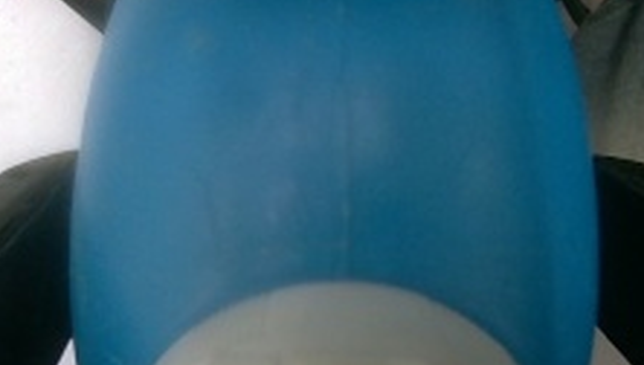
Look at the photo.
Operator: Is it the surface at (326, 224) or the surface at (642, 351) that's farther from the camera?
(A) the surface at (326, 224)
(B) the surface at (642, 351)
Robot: B
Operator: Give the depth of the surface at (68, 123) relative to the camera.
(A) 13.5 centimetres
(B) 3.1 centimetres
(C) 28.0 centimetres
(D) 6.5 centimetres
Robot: C
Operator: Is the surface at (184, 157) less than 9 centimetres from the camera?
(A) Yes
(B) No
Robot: A
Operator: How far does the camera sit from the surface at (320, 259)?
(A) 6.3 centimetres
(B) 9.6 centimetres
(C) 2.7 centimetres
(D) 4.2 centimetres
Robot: A
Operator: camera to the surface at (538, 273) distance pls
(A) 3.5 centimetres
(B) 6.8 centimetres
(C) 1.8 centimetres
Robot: B
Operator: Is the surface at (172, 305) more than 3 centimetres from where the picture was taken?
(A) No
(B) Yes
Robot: B
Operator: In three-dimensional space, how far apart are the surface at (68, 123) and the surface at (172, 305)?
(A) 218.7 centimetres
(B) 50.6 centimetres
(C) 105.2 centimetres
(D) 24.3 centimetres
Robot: D
